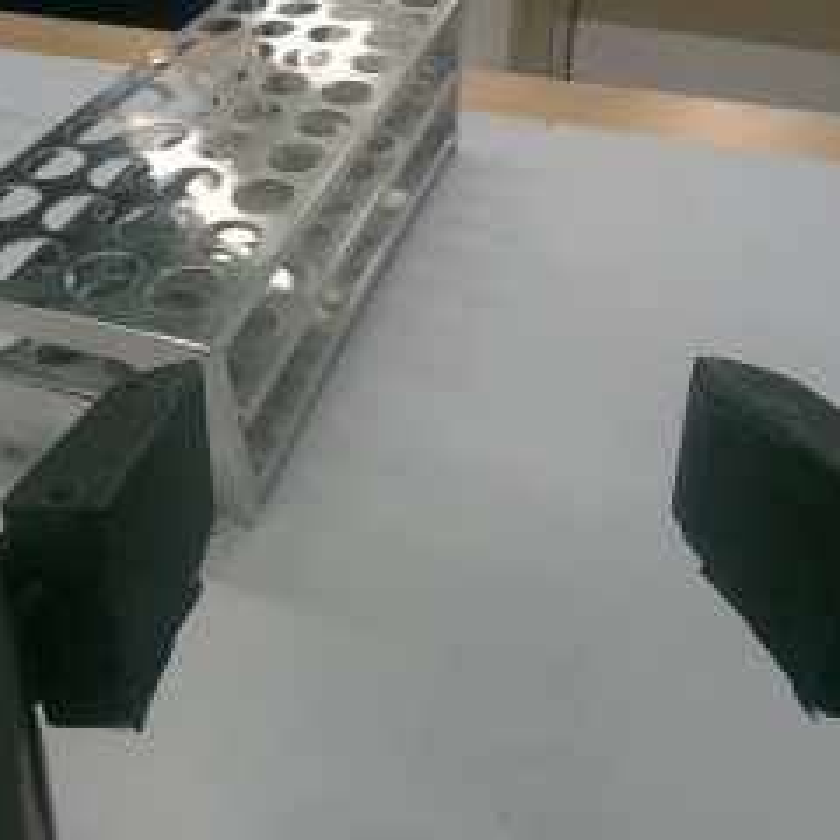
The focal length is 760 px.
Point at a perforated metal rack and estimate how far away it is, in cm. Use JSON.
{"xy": [176, 236], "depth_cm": 20.7}
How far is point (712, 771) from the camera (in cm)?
18.0
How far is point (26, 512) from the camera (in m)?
0.071
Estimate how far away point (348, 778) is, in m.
0.181
